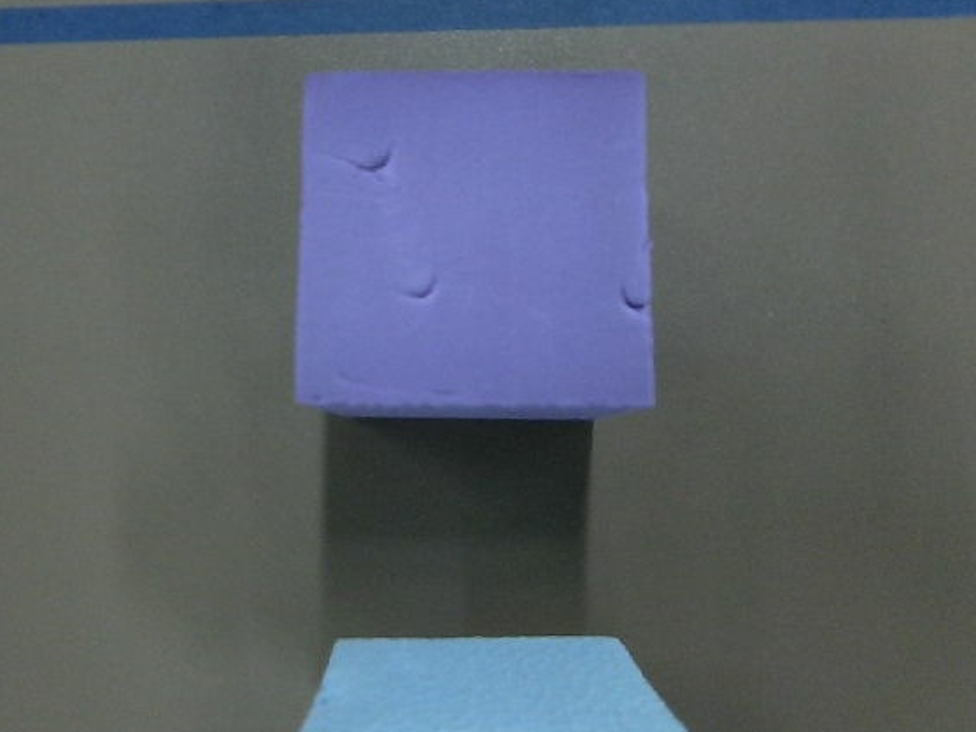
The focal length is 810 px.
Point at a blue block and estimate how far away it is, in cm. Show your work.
Location: (496, 711)
Opposite edges: (314, 703), (664, 703)
Size in pixels = 664 - 314 = 350 px
Physical size ≈ 5.6 cm
Depth = focal length × physical size / size in pixels = 810 × 5.6 / 350 = 13.0 cm
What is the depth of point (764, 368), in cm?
19.7
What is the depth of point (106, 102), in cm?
21.1
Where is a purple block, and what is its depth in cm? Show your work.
Location: (477, 239)
Opposite edges: (300, 246), (650, 246)
Size in pixels = 650 - 300 = 350 px
Physical size ≈ 6.1 cm
Depth = focal length × physical size / size in pixels = 810 × 6.1 / 350 = 14.1 cm
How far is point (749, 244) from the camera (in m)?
0.200
